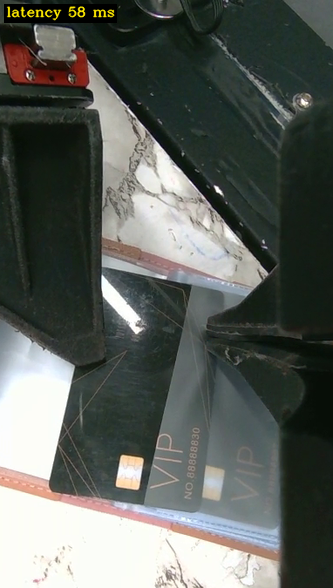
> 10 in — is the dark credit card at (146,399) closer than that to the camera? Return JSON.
{"value": true}
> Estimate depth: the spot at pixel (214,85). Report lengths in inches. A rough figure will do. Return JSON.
{"value_in": 8}
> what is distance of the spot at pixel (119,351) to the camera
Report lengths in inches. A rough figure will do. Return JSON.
{"value_in": 6}
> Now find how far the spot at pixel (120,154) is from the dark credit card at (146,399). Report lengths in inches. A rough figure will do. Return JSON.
{"value_in": 5}
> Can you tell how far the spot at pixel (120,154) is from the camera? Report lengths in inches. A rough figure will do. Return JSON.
{"value_in": 7}
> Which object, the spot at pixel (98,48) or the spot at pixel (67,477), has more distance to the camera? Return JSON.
{"value": "spot at pixel (98,48)"}
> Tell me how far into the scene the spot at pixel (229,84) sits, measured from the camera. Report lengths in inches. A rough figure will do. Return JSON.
{"value_in": 8}
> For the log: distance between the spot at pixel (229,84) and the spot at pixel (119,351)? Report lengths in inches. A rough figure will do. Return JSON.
{"value_in": 6}
